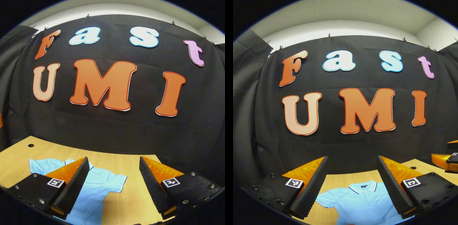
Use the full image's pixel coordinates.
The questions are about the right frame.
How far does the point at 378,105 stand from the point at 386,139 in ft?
0.887

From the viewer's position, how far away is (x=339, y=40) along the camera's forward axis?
0.682 meters

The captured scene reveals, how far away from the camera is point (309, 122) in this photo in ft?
2.067

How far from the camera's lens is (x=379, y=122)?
62.1 centimetres

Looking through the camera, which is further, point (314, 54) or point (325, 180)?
point (314, 54)

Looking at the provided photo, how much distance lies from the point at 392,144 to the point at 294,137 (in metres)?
0.700

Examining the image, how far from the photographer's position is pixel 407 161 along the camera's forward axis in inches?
24.63

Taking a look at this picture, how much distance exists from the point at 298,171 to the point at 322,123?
1.791 feet

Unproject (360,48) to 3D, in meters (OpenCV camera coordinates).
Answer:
(0.113, -0.618, 0.670)

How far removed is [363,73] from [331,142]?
585 millimetres

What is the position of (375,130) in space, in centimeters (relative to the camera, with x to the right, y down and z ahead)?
(19.4, 13.1, 62.2)

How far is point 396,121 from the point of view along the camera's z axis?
622 millimetres

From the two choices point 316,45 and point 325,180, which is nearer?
point 325,180

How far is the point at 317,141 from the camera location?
0.623 meters

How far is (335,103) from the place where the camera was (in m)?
0.636

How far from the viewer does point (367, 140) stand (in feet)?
2.039

